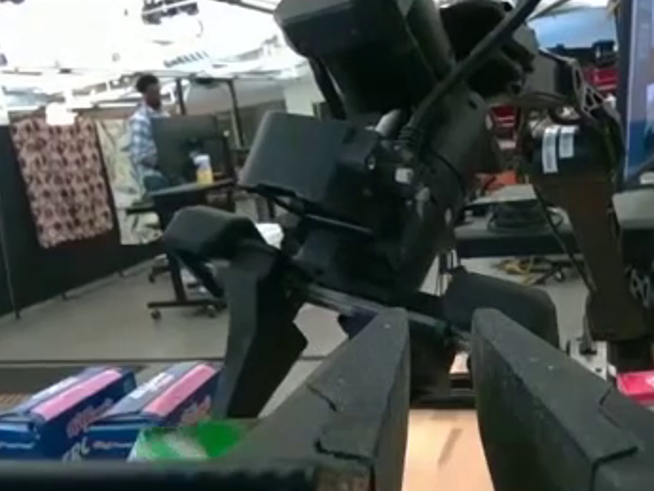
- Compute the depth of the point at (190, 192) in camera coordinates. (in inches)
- 180.3 in
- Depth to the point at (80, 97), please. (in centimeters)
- 575.2 cm
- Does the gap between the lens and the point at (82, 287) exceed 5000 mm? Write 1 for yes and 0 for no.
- 1
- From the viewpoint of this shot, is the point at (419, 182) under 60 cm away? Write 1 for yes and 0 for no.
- 1
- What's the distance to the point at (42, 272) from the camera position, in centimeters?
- 562.3 cm
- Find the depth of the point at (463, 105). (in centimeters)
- 29.4 cm
